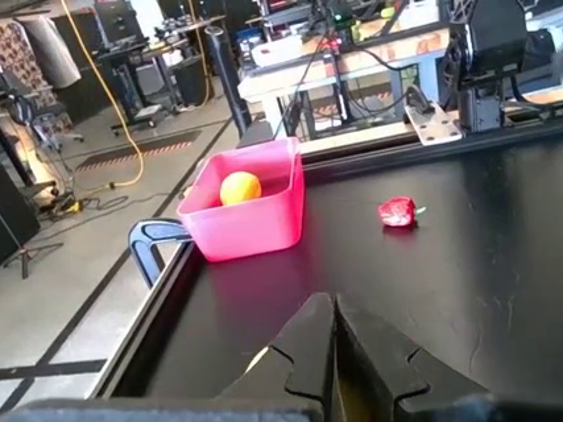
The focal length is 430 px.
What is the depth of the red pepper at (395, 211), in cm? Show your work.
Real size ≈ 3.6 cm
Edge pixels: (379, 211), (414, 211)
Size in the image = 414 - 379 = 35 px
Depth = focal length · real size / size in the image = 430 · 3.6 / 35 = 44.2 cm
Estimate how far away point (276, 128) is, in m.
1.651
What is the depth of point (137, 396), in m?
0.332
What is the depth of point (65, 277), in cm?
249.0
